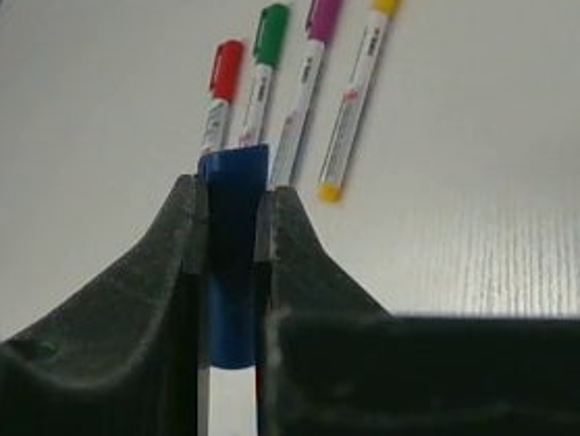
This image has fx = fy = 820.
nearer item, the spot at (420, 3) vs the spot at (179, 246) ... the spot at (179, 246)
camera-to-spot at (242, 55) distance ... 49.3 cm
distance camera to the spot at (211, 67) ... 51.4 cm
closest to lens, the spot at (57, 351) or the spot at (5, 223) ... the spot at (57, 351)
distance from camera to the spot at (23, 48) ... 76.7 cm
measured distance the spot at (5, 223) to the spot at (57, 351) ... 61.6 cm
